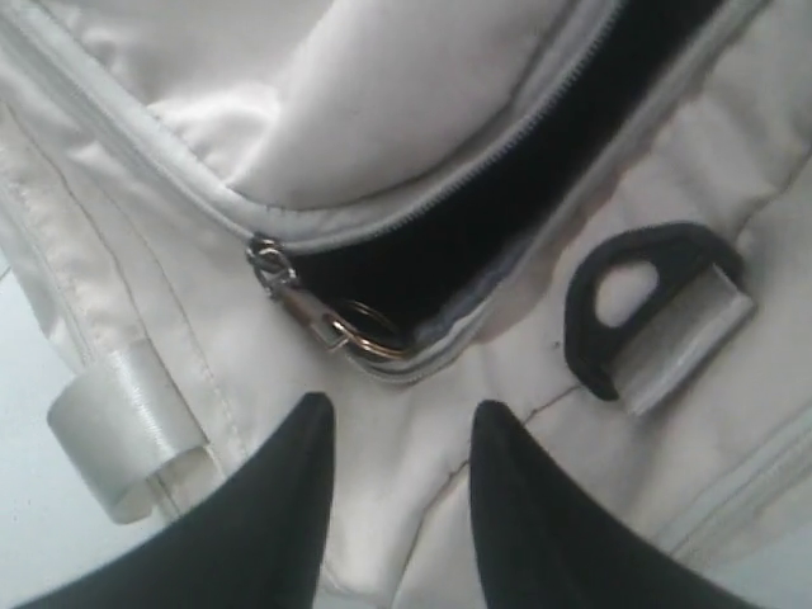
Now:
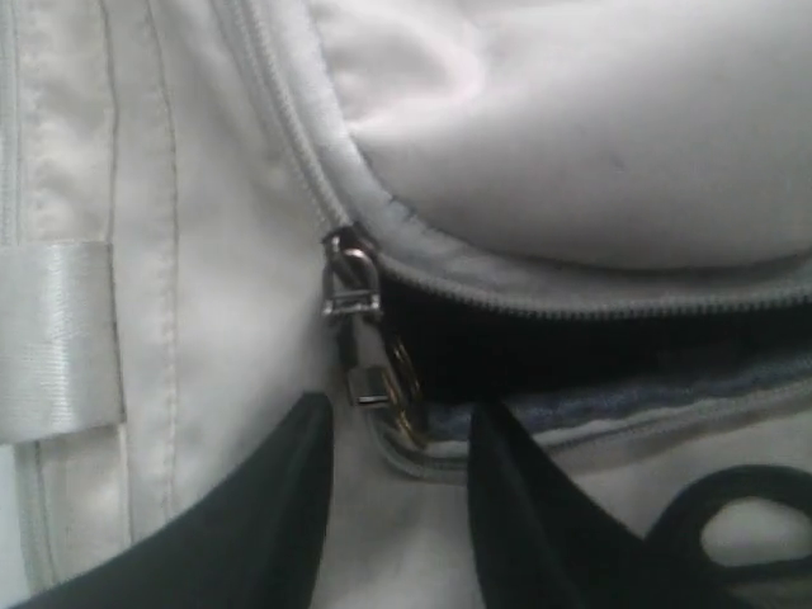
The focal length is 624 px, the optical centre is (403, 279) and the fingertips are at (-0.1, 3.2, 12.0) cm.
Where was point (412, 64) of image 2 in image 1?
[245, 129]
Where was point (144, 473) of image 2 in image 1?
[229, 463]
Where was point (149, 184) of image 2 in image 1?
[154, 289]
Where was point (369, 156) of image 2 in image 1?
[242, 191]
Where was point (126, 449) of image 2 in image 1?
[215, 458]
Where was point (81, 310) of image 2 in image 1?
[147, 382]
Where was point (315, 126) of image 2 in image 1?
[205, 192]
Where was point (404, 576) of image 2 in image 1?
[417, 451]
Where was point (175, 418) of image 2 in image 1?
[232, 420]
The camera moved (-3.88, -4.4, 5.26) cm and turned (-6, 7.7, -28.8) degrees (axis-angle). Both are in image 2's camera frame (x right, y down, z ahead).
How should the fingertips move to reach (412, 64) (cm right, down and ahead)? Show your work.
Match in image 1: (245, 129)
Lens distortion: small
Corrected for the turn = (245, 129) rotated by (6, -7.7, 28.8) degrees = (265, -31)
Parallax in x = 265 - 412 = -147 px
Pixels from centre = 265 - 403 = -138 px
Depth = (focal length * move right - pixels from centre * move ahead) / parallax = (624 * (-3.88) - (-138) * 5.26) / (-147) = (-2421.12 - (-725.88)) / (-147) = -1695.24 / (-147) = 11.5 cm
Right of the camera = (x - centre x) * depth / focal length = (412 - 403) * 11.5 / 624 = 0.2 cm
Down from the camera = (y - centre y) * depth / focal length = (64 - 279) * 11.5 / 624 = -4.0 cm
From the fingertips = (right, down, depth) - fingertips = (0.2, -4.0, 11.5) - (-0.1, 3.2, 12.0) = (0.3, -7.2, -0.5) cm
Between the fingers? no
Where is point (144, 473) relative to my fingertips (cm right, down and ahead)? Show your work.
Match in image 1: (229, 463)
Lens distortion: small
Corrected for the turn = (229, 463) rotated by (6, -7.7, 28.8) degrees = (87, 274)
Parallax in y = 274 - 473 = -199 px
Pixels from centre = 274 - 279 = -5 px
Depth = (focal length * move down - pixels from centre * move ahead) / parallax = (624 * (-4.4) - (-5) * 5.26) / (-199) = (-2745.6 - (-26.3)) / (-199) = -2719.3 / (-199) = 13.7 cm
Right of the camera = (x - centre x) * depth / focal length = (144 - 403) * 13.7 / 624 = -5.7 cm
Down from the camera = (y - centre y) * depth / focal length = (473 - 279) * 13.7 / 624 = 4.3 cm
From the fingertips = (right, down, depth) - fingertips = (-5.7, 4.3, 13.7) - (-0.1, 3.2, 12.0) = (-5.6, 1.1, 1.7) cm
Between the fingers? no
